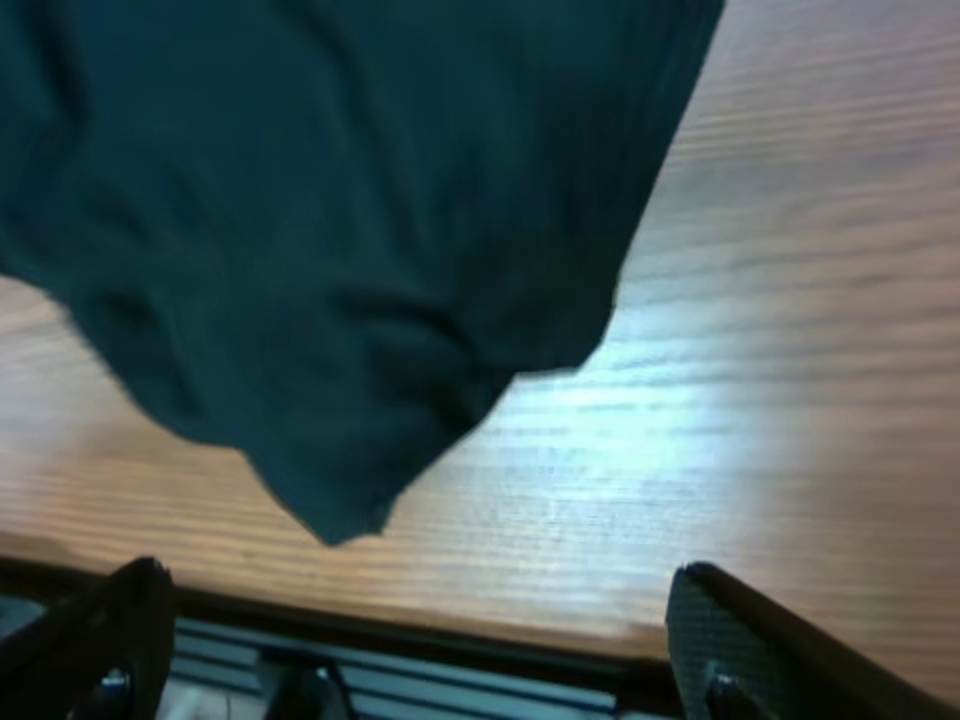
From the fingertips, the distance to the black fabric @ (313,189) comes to 16 cm.
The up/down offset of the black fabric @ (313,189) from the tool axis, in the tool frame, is 3 cm up.
